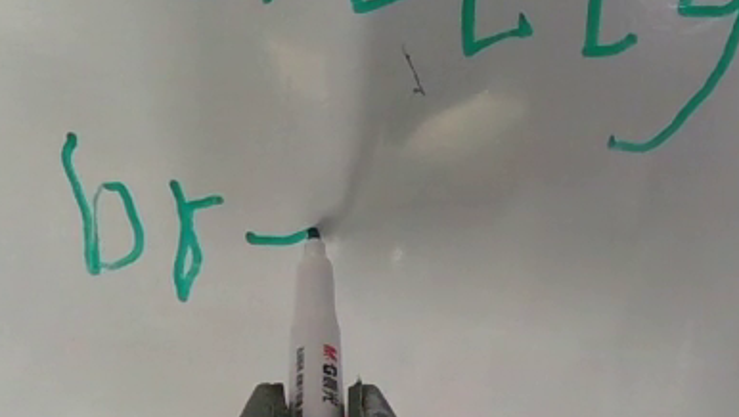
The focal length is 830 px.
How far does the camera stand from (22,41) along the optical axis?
0.173 meters

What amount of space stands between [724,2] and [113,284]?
0.490 feet

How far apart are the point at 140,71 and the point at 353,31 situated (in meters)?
0.046

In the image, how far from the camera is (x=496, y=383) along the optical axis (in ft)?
0.704

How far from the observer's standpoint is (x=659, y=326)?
201 millimetres

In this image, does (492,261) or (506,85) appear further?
(492,261)

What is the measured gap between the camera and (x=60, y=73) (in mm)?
176

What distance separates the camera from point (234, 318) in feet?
0.686

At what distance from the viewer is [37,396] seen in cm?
23.1

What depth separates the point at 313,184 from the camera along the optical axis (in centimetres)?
18.7

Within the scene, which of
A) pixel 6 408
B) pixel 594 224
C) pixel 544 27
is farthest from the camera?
pixel 6 408

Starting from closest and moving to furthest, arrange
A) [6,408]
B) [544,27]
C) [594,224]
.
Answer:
[544,27] < [594,224] < [6,408]

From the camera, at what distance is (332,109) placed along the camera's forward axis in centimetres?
17.7

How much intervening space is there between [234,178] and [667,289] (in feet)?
0.340

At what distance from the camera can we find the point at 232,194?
190 mm

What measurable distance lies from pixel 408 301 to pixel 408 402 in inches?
1.39

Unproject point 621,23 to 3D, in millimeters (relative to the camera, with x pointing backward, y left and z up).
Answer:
(-164, -47, 34)

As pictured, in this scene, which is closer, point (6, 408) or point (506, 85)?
point (506, 85)

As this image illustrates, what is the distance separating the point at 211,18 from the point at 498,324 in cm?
9.9

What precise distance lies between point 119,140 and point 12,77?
26 millimetres

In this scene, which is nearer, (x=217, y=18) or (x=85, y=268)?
(x=217, y=18)

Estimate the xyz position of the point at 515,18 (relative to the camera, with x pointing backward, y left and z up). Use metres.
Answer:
(-0.164, -0.028, 0.036)

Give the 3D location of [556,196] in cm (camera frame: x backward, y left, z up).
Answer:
(-18.4, -4.1, 0.2)
